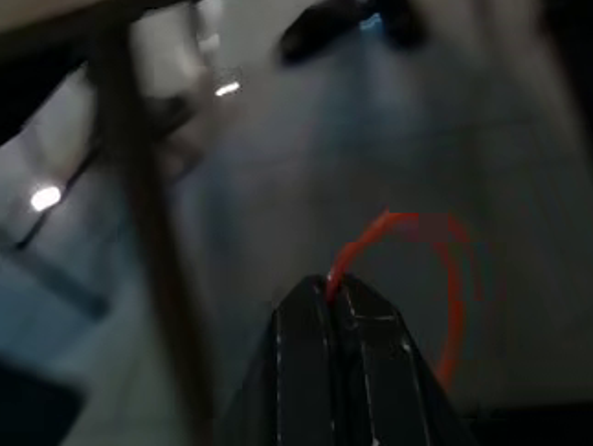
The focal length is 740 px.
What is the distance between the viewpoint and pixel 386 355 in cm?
8.4

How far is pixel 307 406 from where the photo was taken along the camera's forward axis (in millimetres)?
77

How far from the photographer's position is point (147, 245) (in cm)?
70.3

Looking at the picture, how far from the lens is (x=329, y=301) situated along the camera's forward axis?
102mm

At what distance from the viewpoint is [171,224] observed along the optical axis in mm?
711

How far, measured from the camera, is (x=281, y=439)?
0.237 feet

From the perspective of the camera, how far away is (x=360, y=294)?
0.334 feet

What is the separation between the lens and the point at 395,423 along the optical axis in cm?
7.6

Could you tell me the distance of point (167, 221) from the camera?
2.321 feet

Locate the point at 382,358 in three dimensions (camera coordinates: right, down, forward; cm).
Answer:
(1.0, 1.5, 8.4)

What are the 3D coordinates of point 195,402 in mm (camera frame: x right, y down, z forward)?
(-110, 196, 800)
